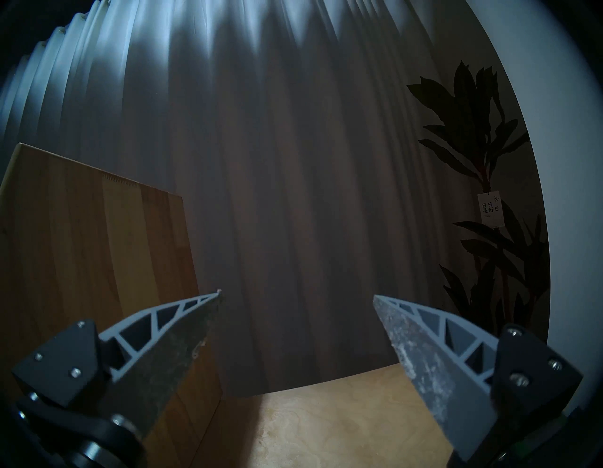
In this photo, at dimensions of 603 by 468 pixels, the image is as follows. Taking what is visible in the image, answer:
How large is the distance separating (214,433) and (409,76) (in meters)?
1.450

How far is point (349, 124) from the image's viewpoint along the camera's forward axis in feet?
3.164

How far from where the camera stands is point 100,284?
19.4 centimetres

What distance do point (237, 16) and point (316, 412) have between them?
1549 mm

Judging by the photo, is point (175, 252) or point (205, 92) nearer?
point (175, 252)

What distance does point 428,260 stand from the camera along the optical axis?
3.206ft

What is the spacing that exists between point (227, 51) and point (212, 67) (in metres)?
0.110

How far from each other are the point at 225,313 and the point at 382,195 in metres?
0.815

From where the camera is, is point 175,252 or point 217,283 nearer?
point 175,252

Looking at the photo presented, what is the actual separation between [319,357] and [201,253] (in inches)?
25.01

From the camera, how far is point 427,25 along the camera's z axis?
105.4 cm

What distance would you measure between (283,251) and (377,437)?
0.704 m

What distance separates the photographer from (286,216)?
0.923 meters

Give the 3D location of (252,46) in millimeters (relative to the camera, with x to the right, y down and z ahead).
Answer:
(-217, -881, 981)

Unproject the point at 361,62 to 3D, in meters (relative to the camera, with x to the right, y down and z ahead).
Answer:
(0.295, -0.790, 0.977)

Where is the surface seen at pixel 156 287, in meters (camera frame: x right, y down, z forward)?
(-0.189, 0.074, 0.289)

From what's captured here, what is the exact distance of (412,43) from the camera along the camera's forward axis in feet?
3.351

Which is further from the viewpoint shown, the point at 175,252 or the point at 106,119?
the point at 106,119

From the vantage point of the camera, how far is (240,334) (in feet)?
2.935

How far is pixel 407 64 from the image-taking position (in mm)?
1011

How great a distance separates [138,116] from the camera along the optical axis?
92.6 cm
